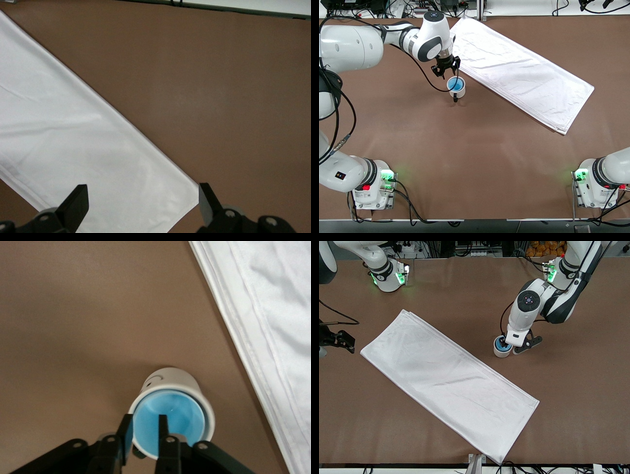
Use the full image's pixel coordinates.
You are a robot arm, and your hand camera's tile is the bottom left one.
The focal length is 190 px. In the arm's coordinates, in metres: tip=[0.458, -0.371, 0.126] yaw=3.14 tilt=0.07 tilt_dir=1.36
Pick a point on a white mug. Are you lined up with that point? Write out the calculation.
White mug: at (172, 380)
Spot straight below the gripper: (150, 392)
Offset right in the image ≈ 0.026 m
Offset up in the image ≈ 0.035 m
Image right, in the arm's axes = (cos(yaw), sin(yaw)) = (cos(3.14), sin(3.14)) = (-1.000, 0.002)
Image up, in the arm's axes = (-sin(yaw), cos(yaw)) = (-0.002, -1.000)
Move = offset right * image right + offset up * image up = 0.026 * (-1.000, 0.002) + 0.035 * (-0.002, -1.000) = (-0.026, -0.035) m
Goal = tip + move = (0.458, -0.371) + (-0.026, -0.035) = (0.432, -0.406) m
Distance to move = sqrt((-0.026)^2 + (-0.035)^2) = 0.044 m
Lined up (within 0.02 m)? 0.044 >= 0.02, so no
